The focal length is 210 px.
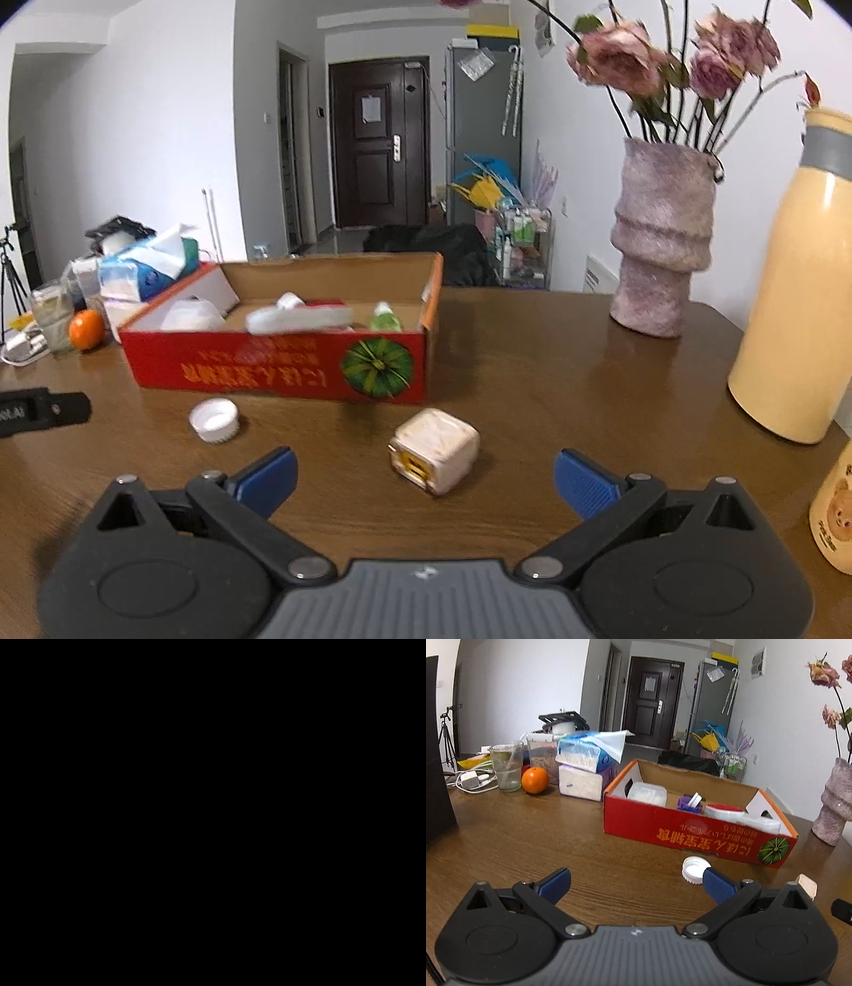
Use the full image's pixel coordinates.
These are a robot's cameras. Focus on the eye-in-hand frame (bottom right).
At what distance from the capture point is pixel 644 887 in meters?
0.247

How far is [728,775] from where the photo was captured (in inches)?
73.92

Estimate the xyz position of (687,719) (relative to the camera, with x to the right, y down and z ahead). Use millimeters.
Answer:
(1082, -2063, 4183)

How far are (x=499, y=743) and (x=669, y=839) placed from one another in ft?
11.576

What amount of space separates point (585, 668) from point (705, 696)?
5.404 feet

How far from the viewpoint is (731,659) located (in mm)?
2193

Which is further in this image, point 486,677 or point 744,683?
point 486,677

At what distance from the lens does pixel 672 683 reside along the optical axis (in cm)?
386.1

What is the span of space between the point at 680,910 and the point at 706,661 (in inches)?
121.96

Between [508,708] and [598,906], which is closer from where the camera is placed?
[598,906]

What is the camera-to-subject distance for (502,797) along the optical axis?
391mm

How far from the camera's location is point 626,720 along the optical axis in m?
4.405

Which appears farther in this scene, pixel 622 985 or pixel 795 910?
pixel 795 910

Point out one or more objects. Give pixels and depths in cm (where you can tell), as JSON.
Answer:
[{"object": "red box", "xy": [683, 833], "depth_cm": 30.4}, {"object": "glass", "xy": [507, 766]}, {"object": "vase", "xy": [838, 805]}, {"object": "clear tub", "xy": [647, 796]}, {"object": "white cap", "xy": [694, 869], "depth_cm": 26.6}, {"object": "beige cube", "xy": [808, 884], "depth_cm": 22.3}]

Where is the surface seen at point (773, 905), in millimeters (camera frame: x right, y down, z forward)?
(58, 39, 68)

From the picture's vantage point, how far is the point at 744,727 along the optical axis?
6.484ft

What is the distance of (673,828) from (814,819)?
3.115ft

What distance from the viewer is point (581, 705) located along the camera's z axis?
2378 millimetres
